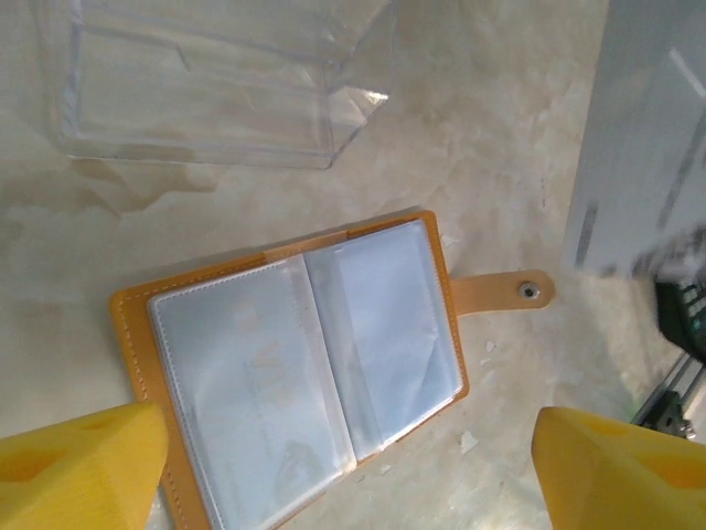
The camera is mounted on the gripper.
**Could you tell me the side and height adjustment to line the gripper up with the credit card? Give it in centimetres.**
right by 6.4 centimeters and up by 5.9 centimeters

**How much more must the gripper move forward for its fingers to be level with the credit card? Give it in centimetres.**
3.2 centimeters

